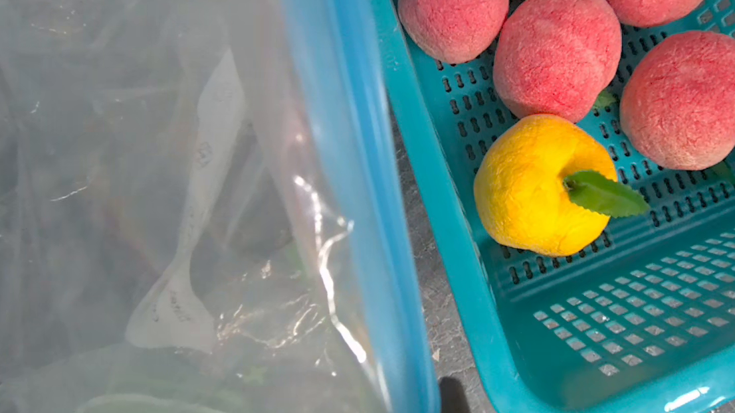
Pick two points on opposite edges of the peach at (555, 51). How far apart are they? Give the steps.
Real span: about 6.7 cm
Edge pixels: (499, 38), (616, 67)
Span in pixels = sqrt((616 - 499)^2 + (67 - 38)^2) = 121 px
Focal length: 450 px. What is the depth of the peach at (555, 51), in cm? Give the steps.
Depth = focal length * real span / span in pixels = 450 * 6.7 / 121 = 24.9 cm
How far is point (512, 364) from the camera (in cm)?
16.4
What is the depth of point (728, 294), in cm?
20.9
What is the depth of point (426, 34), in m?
0.26
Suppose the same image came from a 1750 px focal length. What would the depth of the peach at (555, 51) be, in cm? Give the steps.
Depth = focal length * real span / span in pixels = 1750 * 6.7 / 121 = 96.9 cm
